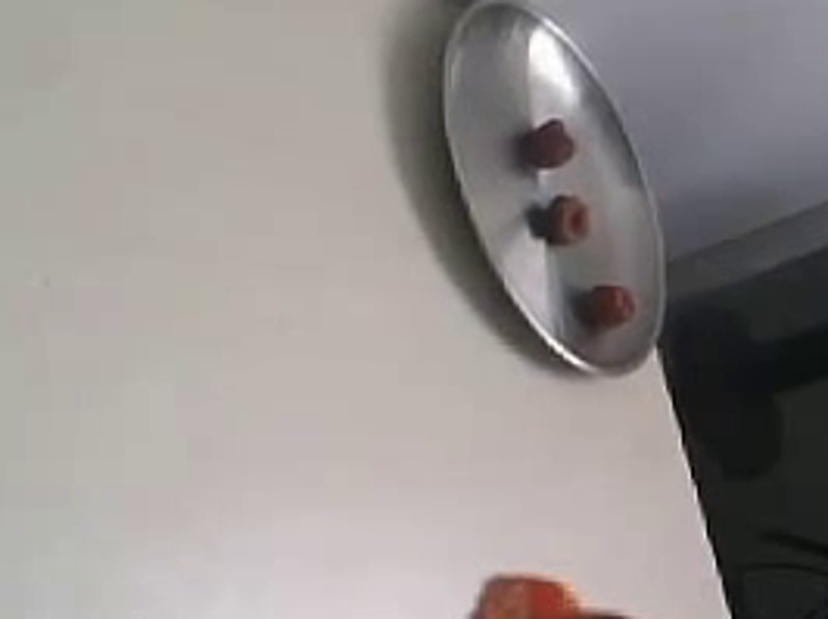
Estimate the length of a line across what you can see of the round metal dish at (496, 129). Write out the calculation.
Real size ≈ 20.6 cm
Edges: (469, 3), (631, 367)
Apparent size = sqrt((631 - 469)^2 + (367 - 3)^2) = 398 px
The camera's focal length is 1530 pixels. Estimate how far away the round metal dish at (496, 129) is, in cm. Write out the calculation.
Depth = focal length * real size / apparent size = 1530 * 20.6 / 398 = 79.2 cm
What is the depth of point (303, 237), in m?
0.62
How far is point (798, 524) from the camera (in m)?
3.04
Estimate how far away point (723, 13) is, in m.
0.92
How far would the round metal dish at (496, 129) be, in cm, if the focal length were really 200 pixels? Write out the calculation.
Depth = focal length * real size / apparent size = 200 * 20.6 / 398 = 10.4 cm
